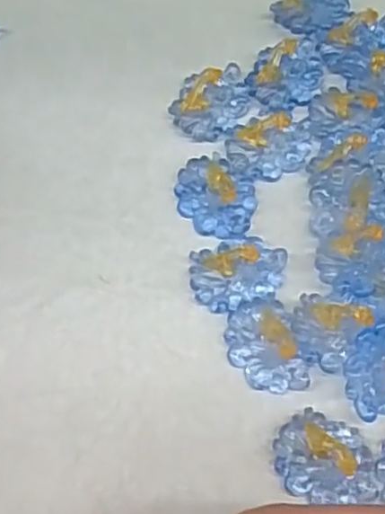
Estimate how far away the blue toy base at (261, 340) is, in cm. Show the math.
Opposite edges: (246, 303), (281, 393)
Actual span ~ 3.6 cm
Span in the image = sqrt((281 - 246)**2 + (393 - 303)**2) = 97 px
Focal length ~ 640 px
Distance = focal length * actual span / span in the image = 640 * 3.6 / 97 = 23.8 cm
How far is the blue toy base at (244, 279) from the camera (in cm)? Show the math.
Opposite edges: (189, 270), (284, 270)
Actual span ~ 3.8 cm
Span in the image = 284 - 189 = 95 px
Distance = focal length * actual span / span in the image = 640 * 3.8 / 95 = 25.6 cm
